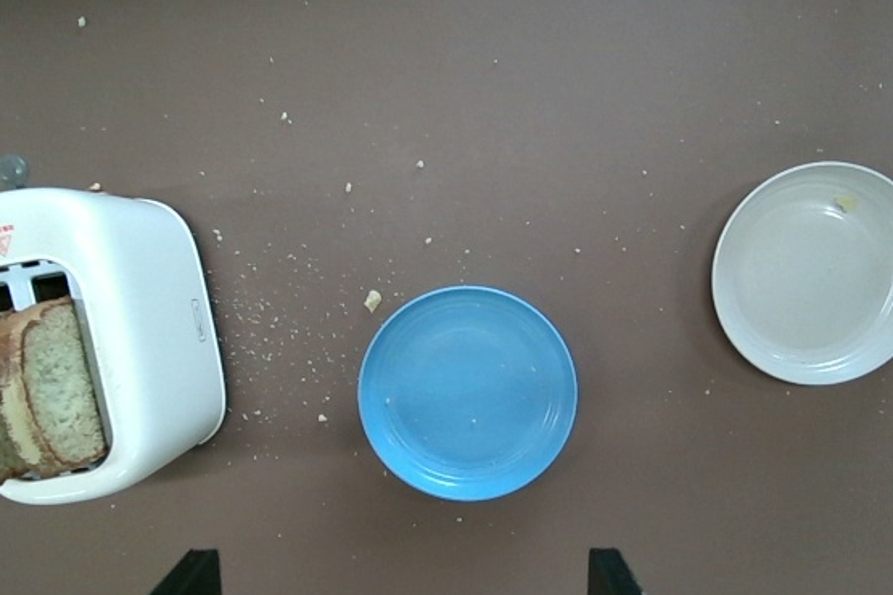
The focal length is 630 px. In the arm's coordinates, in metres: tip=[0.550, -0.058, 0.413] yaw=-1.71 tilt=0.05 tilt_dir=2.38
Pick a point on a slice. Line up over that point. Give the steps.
Slice: at (34, 348)
Spot straight below the gripper: (448, 336)
Gap right in the image: about -0.253 m
Gap up in the image: about 0.024 m
Image right, in the arm's axes = (cos(yaw), sin(yaw)) = (cos(-1.71), sin(-1.71)) = (-0.139, -0.990)
Image up, in the arm's axes = (-sin(yaw), cos(yaw)) = (0.990, -0.139)
Move = gap right * image right + gap up * image up = -0.253 * (-0.139, -0.990) + 0.024 * (0.990, -0.139) = (0.059, 0.247) m
New position = tip + move = (0.550, -0.058) + (0.059, 0.247) = (0.609, 0.189) m
Length of the move = sqrt(0.059^2 + 0.247^2) = 0.254 m
Lined up before moving (within 0.02 m)? 0.254 >= 0.02, so no
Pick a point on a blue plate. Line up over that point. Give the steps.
Blue plate: at (467, 380)
Spot straight below the gripper: (448, 336)
Gap right in the image: about 0.017 m
Gap up in the image: about -0.042 m
Image right, in the arm's axes = (cos(yaw), sin(yaw)) = (cos(-1.71), sin(-1.71)) = (-0.139, -0.990)
Image up, in the arm's axes = (-sin(yaw), cos(yaw)) = (0.990, -0.139)
Move = gap right * image right + gap up * image up = 0.017 * (-0.139, -0.990) + (-0.042) * (0.990, -0.139) = (-0.044, -0.011) m
New position = tip + move = (0.550, -0.058) + (-0.044, -0.011) = (0.506, -0.069) m
Length of the move = sqrt((-0.044)^2 + (-0.011)^2) = 0.045 m
Lined up before moving (within 0.02 m)? 0.045 >= 0.02, so no
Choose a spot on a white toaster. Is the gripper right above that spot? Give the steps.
White toaster: at (16, 248)
Spot straight below the gripper: (448, 336)
Gap right in the image: about -0.287 m
Gap up in the image: about 0.087 m
Image right, in the arm's axes = (cos(yaw), sin(yaw)) = (cos(-1.71), sin(-1.71)) = (-0.139, -0.990)
Image up, in the arm's axes = (-sin(yaw), cos(yaw)) = (0.990, -0.139)
Move = gap right * image right + gap up * image up = -0.287 * (-0.139, -0.990) + 0.087 * (0.990, -0.139) = (0.126, 0.272) m
New position = tip + move = (0.550, -0.058) + (0.126, 0.272) = (0.676, 0.214) m
Length of the move = sqrt(0.126^2 + 0.272^2) = 0.300 m
Lined up (within 0.02 m)? 0.300 >= 0.02, so no
